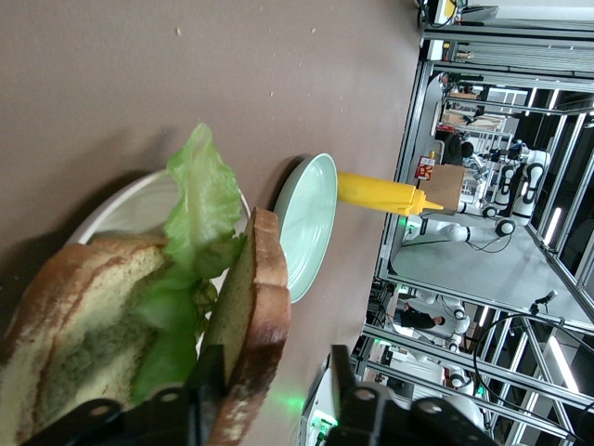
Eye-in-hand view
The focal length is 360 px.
[INFO] gripper-frame vertical shift to the lettuce @ (200, 215): 0.06m up
[INFO] sideways offset of the lettuce @ (200, 215) from fingertips: 0.05m to the left
[INFO] fingertip approach distance the lettuce @ (200, 215): 0.05m
